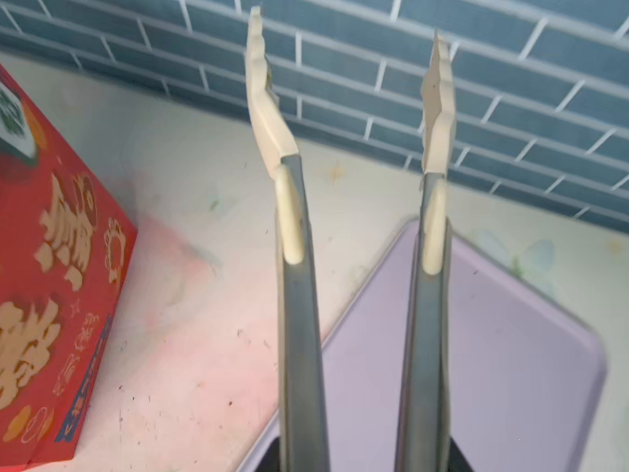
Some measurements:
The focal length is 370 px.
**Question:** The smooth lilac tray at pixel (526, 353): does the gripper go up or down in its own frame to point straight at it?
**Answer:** down

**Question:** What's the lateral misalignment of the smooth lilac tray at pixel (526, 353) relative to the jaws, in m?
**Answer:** right by 0.191 metres

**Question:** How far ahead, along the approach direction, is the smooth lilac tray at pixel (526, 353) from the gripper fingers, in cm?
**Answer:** approximately 25.5 centimetres

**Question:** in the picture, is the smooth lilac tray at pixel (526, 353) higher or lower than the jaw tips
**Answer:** higher

